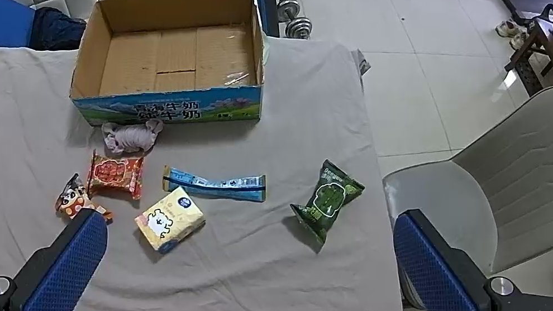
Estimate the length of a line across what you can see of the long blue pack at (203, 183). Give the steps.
Real span: about 16.5 cm
Edge pixels: (163, 180), (266, 189)
Apparent span = sqrt((266 - 163)^2 + (189 - 180)^2) = 103 px
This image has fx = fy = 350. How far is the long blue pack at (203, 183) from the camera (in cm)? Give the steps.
Distance = focal length * real span / apparent span = 350 * 16.5 / 103 = 56.1 cm
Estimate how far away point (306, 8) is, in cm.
183.5
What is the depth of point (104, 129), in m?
0.56
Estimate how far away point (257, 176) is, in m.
0.55
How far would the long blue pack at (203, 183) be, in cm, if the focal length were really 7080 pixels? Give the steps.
Distance = focal length * real span / apparent span = 7080 * 16.5 / 103 = 1134.2 cm
